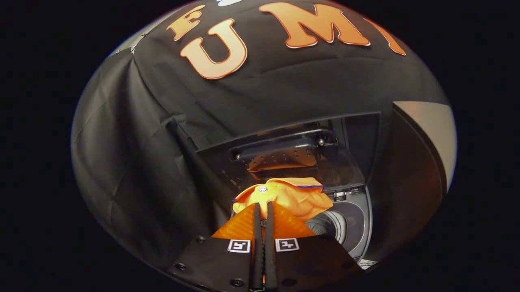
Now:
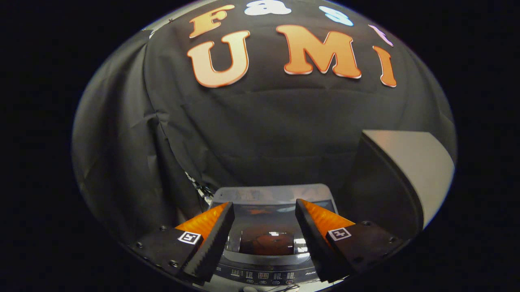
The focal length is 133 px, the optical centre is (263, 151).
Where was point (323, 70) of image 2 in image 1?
[329, 40]
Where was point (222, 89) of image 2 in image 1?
[229, 77]
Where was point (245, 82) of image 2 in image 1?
[251, 66]
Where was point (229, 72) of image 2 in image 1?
[230, 60]
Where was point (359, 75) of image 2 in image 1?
[368, 43]
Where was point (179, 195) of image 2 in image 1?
[214, 187]
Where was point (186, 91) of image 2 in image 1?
[194, 88]
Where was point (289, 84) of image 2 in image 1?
[297, 59]
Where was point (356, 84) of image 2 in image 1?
[368, 51]
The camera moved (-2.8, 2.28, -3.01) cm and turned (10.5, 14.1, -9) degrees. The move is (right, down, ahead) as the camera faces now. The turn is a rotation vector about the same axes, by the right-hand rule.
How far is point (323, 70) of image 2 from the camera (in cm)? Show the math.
Match in image 1: (329, 40)
Lens distortion: too large to triangulate
Depth by eye ≈ 41.4 cm
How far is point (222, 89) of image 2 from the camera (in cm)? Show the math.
Match in image 1: (229, 77)
Lens distortion: too large to triangulate
Depth by eye ≈ 52.4 cm
